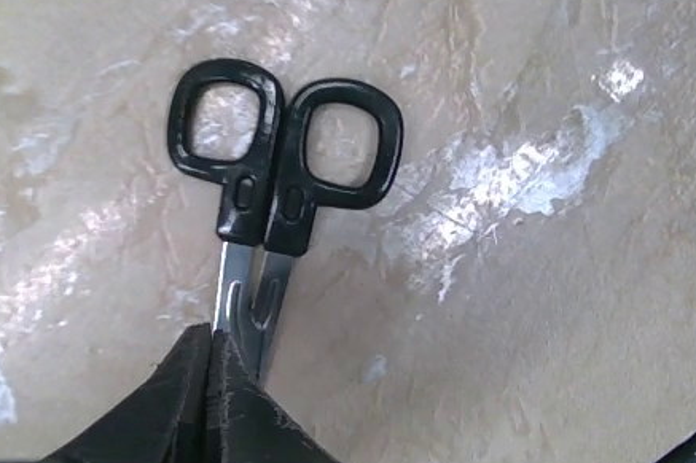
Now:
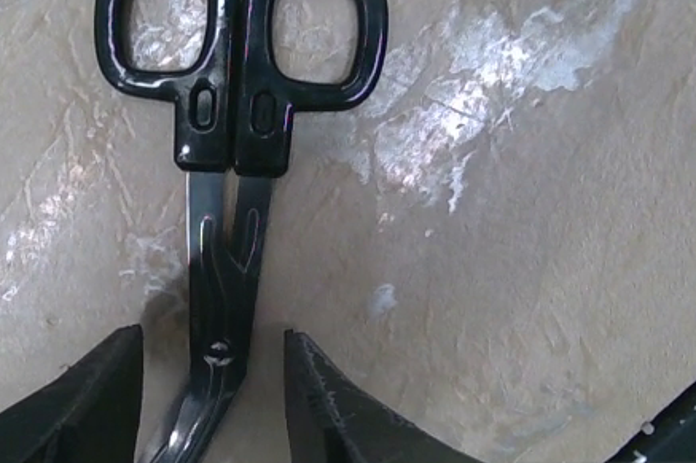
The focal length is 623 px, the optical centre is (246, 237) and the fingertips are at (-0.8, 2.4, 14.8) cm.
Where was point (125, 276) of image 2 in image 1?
[162, 320]
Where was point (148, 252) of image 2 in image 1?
[184, 302]
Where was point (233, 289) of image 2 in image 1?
[251, 345]
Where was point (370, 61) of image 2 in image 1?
[384, 173]
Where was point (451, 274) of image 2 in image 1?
[435, 354]
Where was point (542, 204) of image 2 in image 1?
[516, 305]
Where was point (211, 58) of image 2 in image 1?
[256, 154]
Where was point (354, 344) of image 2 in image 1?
[346, 404]
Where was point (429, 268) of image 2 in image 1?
[416, 346]
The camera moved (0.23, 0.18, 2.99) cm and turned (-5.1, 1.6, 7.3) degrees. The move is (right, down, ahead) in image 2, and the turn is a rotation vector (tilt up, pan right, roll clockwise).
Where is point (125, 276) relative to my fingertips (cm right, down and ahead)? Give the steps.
Same point in image 1: (162, 320)
Lens distortion: small
With the camera's turn undone = (162, 320) rotated by (5.1, -1.6, -7.3) degrees = (153, 275)
Parallax in x = 153 - 125 = 28 px
Pixels from centre = 153 - 246 = -93 px
Depth = (focal length * move right - pixels from centre * move ahead) / parallax = (623 * 0.23 - (-93) * 2.99) / 28 = (143.29 - (-278.07)) / 28 = 421.36 / 28 = 15.0 cm
Right of the camera = (x - centre x) * depth / focal length = (125 - 246) * 15.0 / 623 = -2.9 cm
Down from the camera = (y - centre y) * depth / focal length = (276 - 237) * 15.0 / 623 = 0.9 cm
Offset = (right, down, depth) - fingertips = (-2.9, 0.9, 15.0) - (-0.8, 2.4, 14.8) = (-2.1, -1.5, 0.2) cm
If I closed now, would that point be between the fingertips? maybe
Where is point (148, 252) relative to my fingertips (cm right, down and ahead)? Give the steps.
Same point in image 1: (184, 302)
Lens distortion: small
With the camera's turn undone = (184, 302) rotated by (5.1, -1.6, -7.3) degrees = (172, 255)
Parallax in x = 172 - 148 = 24 px
Pixels from centre = 172 - 246 = -74 px
Depth = (focal length * move right - pixels from centre * move ahead) / parallax = (623 * 0.23 - (-74) * 2.99) / 24 = (143.29 - (-221.26)) / 24 = 364.55 / 24 = 15.2 cm
Right of the camera = (x - centre x) * depth / focal length = (148 - 246) * 15.2 / 623 = -2.4 cm
Down from the camera = (y - centre y) * depth / focal length = (252 - 237) * 15.2 / 623 = 0.4 cm
Offset = (right, down, depth) - fingertips = (-2.4, 0.4, 15.2) - (-0.8, 2.4, 14.8) = (-1.6, -2.0, 0.4) cm
If I closed now, would that point be between the fingertips? no
